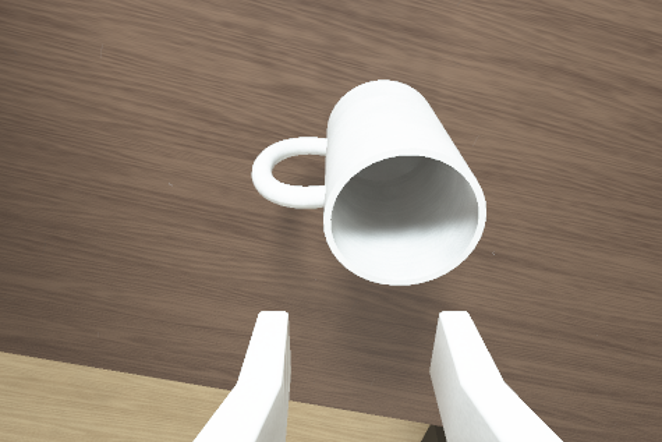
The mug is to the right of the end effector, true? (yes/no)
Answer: Yes
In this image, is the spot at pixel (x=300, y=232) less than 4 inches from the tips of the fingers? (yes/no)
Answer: No
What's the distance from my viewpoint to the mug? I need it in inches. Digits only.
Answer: 10.3
